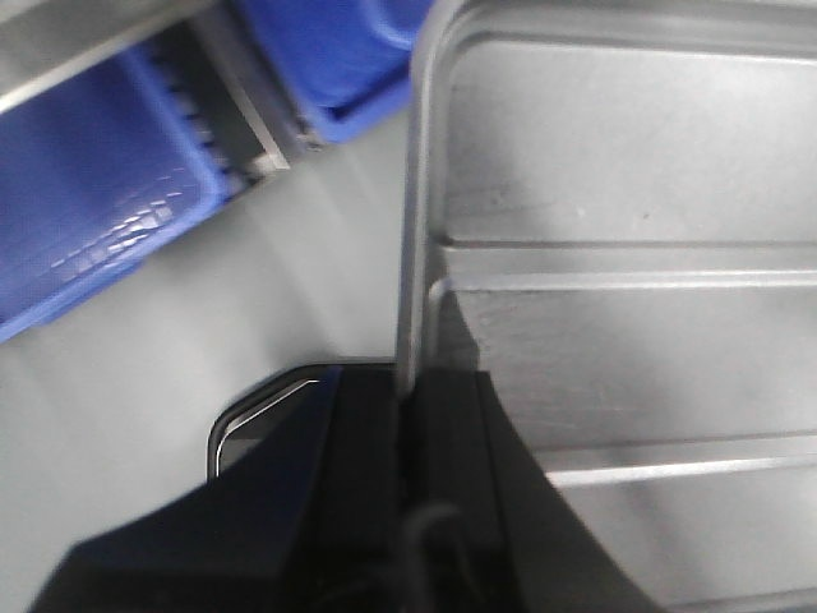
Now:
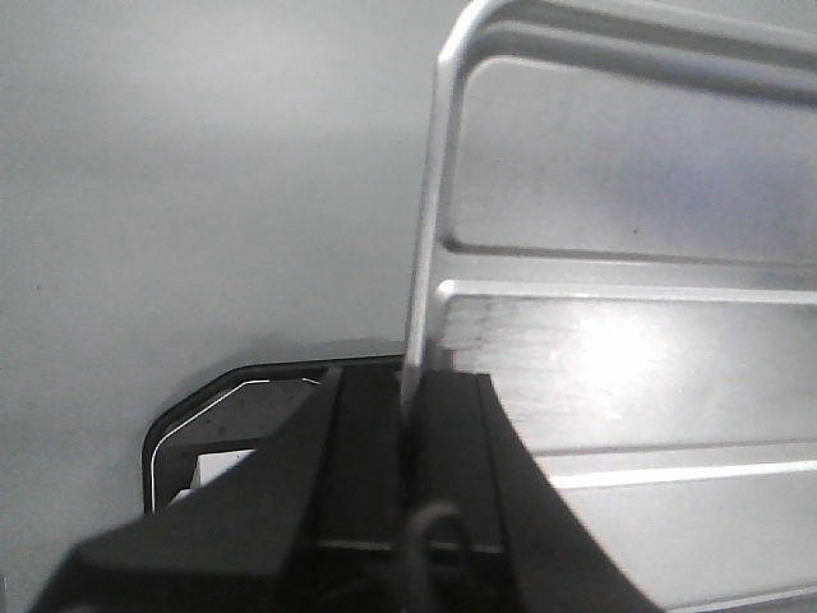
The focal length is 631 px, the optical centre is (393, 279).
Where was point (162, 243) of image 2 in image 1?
[229, 242]
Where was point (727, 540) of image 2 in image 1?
out of view
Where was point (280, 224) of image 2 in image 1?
[343, 224]
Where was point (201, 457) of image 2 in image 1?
hidden
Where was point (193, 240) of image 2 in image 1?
[259, 240]
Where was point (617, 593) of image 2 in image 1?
on the gripper
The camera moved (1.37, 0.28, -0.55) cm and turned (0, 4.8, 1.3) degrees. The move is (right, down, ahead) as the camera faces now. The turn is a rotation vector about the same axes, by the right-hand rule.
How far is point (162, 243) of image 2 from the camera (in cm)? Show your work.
In image 1: (229, 242)
Lens distortion: small
Without the rotation = (229, 242) rotated by (0, -4.8, -1.3) degrees = (170, 245)
Shift in x = 170 - 162 = 8 px, too small to triangulate
Depth by eye ~ 95.9 cm
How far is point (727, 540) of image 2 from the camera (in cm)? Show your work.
In image 1: out of view, so can't triangulate
Depth by eye ~ 20.7 cm
